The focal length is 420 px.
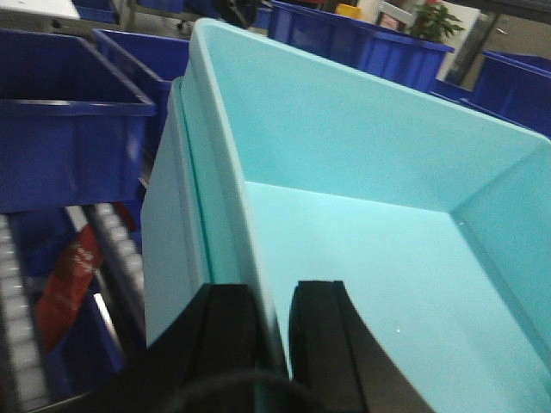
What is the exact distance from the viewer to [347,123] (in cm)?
27.0

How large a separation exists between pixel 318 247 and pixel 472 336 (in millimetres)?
119

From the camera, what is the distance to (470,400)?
9.63 inches

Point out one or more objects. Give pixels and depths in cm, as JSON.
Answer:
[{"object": "pale turquoise-blue bin", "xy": [370, 224], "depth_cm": 31.2}]

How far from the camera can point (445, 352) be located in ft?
0.858

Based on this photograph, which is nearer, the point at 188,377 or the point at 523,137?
the point at 188,377

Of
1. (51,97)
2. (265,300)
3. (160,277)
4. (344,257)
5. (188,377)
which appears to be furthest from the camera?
(51,97)

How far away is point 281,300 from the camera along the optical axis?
23.8cm

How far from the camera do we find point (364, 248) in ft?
0.955

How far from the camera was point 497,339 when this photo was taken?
29.2 cm

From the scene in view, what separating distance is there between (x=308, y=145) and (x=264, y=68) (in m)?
0.060

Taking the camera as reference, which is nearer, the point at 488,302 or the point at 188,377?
the point at 188,377

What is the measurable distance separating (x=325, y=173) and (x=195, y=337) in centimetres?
22.2

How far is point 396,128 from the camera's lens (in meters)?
0.287

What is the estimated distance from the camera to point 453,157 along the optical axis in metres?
0.324

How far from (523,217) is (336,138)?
0.179 m

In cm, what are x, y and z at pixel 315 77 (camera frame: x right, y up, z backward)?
(2.9, 6.4, -24.8)

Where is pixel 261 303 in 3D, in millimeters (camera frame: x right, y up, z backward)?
(-1, -30, -109)
